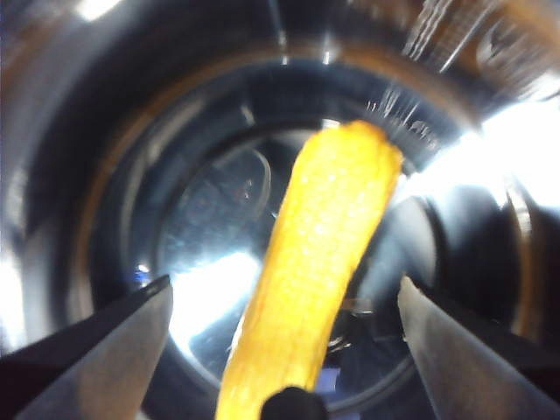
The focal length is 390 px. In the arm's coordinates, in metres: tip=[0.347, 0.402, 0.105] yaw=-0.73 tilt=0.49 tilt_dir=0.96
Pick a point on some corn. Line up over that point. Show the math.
Corn: pixel (320, 262)
Where the gripper would land: (286, 284)
Gap right in the picture ≈ 0.011 m
Gap up in the picture ≈ 0.007 m
Picture right, in the arm's axes = (cos(yaw), sin(yaw)) = (cos(-0.73), sin(-0.73)) = (0.745, -0.667)
Picture up, in the arm's axes = (-sin(yaw), cos(yaw)) = (0.667, 0.745)
Move = gap right × picture right + gap up × picture up = 0.011 × (0.745, -0.667) + 0.007 × (0.667, 0.745) = (0.013, -0.002) m
Goal = tip + move = (0.347, 0.402) + (0.013, -0.002) = (0.360, 0.400) m
Length of the move = √(0.013² + (-0.002)²) = 0.013 m
Already lined up (within 0.02 m)? 0.013 < 0.02, so yes
